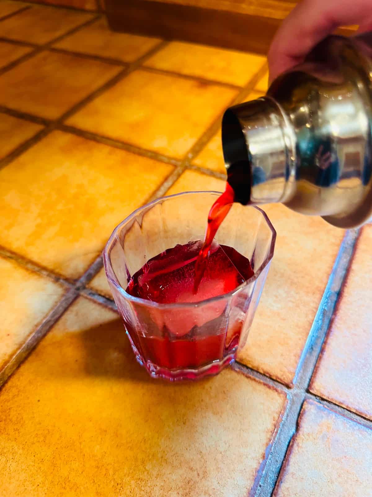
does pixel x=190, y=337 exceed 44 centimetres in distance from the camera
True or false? False
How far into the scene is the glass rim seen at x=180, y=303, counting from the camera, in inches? Roughly 11.6 inches
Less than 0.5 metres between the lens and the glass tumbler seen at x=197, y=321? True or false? True
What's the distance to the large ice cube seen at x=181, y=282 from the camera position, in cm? Roughly 34.0 centimetres
